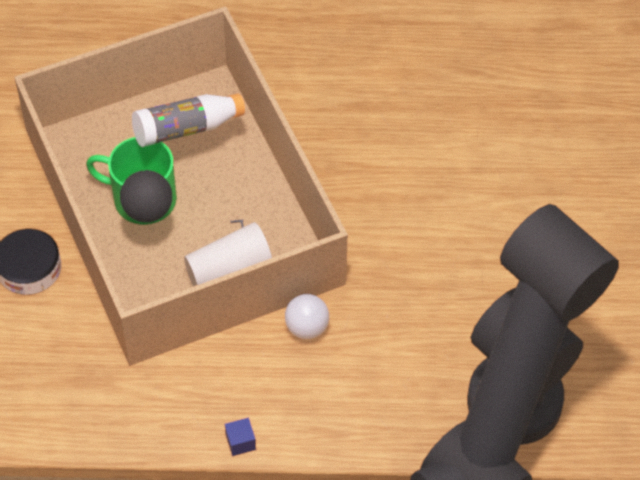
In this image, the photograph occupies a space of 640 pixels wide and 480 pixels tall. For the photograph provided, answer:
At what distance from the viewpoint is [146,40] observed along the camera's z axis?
247.7 centimetres

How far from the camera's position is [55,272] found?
2.389 metres

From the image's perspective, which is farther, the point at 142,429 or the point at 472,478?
the point at 142,429

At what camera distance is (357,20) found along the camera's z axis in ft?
8.672

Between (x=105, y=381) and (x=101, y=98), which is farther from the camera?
(x=101, y=98)

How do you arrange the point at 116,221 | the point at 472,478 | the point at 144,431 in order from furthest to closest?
the point at 116,221 > the point at 144,431 > the point at 472,478

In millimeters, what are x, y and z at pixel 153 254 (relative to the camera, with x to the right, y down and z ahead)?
(-218, 19, 2425)

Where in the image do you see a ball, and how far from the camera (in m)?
[307, 316], 2.318 m

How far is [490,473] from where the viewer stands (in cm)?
213.1

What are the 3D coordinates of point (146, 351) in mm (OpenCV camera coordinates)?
(-218, 140, 2327)

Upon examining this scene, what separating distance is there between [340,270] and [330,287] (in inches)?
1.41

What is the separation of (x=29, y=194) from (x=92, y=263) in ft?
0.670

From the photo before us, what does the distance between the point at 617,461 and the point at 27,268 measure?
30.80 inches

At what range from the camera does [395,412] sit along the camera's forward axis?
230.6cm

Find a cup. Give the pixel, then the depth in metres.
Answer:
[227, 255], 2.350 metres

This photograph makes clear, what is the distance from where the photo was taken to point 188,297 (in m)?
2.264

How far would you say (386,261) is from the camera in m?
2.425

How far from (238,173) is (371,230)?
0.652ft

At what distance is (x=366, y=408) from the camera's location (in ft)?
7.576
